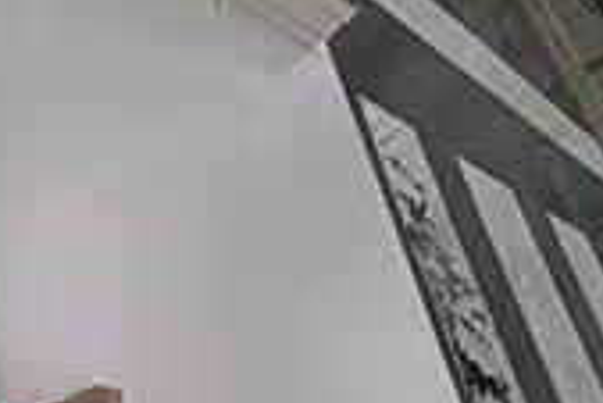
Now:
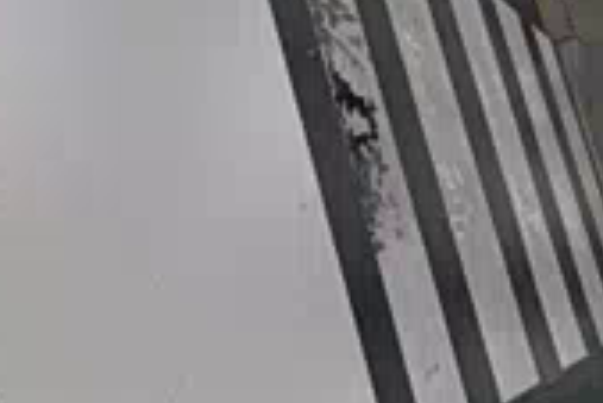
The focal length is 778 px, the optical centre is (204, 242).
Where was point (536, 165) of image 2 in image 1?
out of view
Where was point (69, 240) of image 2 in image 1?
out of view
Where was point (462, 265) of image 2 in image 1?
out of view
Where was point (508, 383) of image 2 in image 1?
out of view
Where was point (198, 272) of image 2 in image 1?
out of view
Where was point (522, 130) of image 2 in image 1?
out of view
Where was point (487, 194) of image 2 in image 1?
out of view
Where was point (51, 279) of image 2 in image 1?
out of view
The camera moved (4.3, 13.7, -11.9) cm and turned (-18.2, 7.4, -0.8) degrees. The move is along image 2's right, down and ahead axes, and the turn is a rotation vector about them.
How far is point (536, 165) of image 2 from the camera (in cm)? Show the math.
Same point in image 1: out of view, so can't triangulate
Depth ≈ 440.4 cm
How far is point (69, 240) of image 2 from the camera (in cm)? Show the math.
Same point in image 1: out of view, so can't triangulate
Depth ≈ 38.5 cm
